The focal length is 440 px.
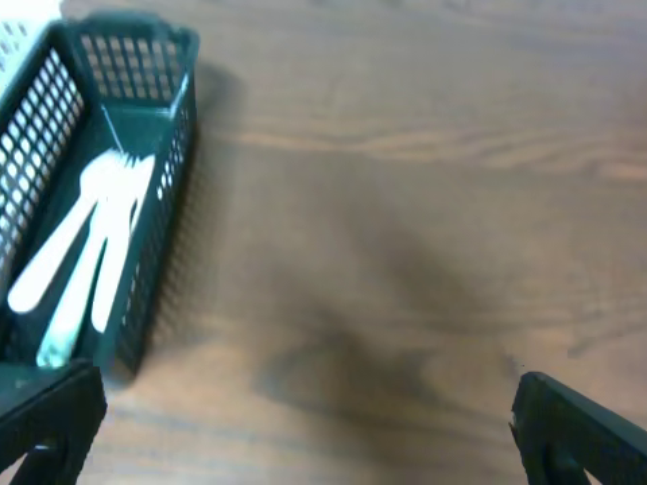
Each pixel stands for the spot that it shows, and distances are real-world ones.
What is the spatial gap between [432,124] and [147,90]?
27.6cm

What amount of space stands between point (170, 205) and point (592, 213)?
36.6 centimetres

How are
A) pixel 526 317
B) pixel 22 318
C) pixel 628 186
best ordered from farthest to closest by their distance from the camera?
pixel 628 186
pixel 526 317
pixel 22 318

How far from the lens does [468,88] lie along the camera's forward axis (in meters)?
0.475

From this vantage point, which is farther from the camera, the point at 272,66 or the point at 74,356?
the point at 272,66

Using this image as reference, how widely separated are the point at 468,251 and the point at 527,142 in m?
0.154

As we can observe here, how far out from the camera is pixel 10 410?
7.1cm

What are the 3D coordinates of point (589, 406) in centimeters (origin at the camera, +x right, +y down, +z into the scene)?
(4.6, 2.8, 7.7)

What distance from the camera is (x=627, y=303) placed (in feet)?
1.161

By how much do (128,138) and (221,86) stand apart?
4.37 inches

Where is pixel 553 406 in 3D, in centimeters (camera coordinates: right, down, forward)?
(4.2, 3.0, 8.2)

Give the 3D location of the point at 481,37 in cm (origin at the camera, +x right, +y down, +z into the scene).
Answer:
(18.9, -24.6, 52.8)

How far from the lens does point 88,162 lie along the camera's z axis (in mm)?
373

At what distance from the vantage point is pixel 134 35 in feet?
1.161

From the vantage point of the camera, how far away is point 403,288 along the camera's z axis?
34.3 centimetres

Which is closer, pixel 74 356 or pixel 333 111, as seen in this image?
pixel 74 356

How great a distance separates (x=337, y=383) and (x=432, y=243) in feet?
0.465

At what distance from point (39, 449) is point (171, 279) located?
0.263m

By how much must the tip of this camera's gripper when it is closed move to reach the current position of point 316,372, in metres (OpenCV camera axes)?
(-0.001, 0.056, 0.209)

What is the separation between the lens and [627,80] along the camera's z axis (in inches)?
19.89

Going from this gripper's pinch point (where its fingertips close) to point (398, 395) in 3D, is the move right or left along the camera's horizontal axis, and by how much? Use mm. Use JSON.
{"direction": "right", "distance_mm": 55}

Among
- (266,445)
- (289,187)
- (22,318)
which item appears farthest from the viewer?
(289,187)

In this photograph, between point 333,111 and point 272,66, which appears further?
point 272,66

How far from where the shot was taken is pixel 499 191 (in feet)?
1.322

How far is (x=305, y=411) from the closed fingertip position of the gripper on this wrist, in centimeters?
21.0

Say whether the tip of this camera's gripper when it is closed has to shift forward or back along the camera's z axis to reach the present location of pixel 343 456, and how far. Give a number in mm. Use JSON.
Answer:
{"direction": "forward", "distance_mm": 183}

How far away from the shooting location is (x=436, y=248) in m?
0.365
